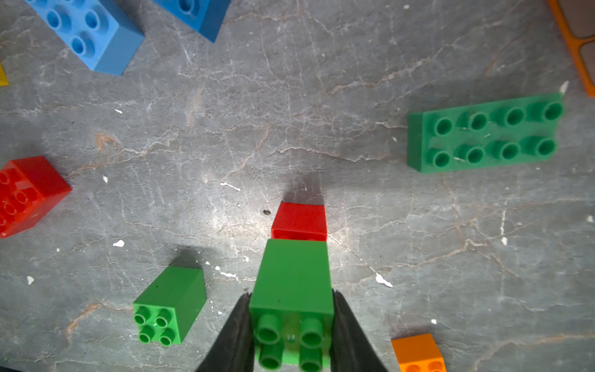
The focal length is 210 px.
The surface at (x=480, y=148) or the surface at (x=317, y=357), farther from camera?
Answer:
The surface at (x=480, y=148).
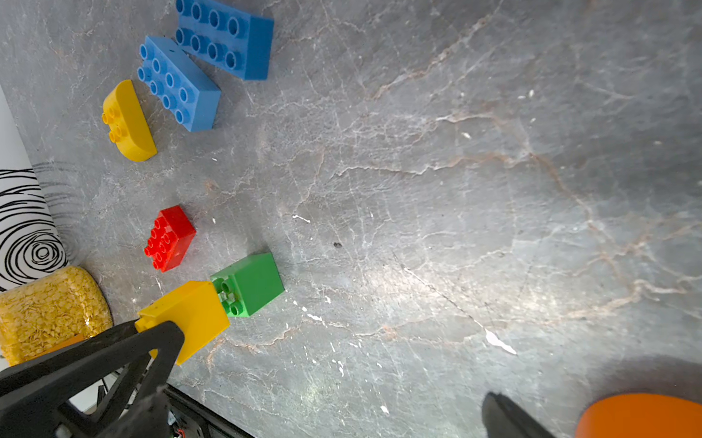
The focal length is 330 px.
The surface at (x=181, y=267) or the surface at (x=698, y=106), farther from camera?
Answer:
The surface at (x=181, y=267).
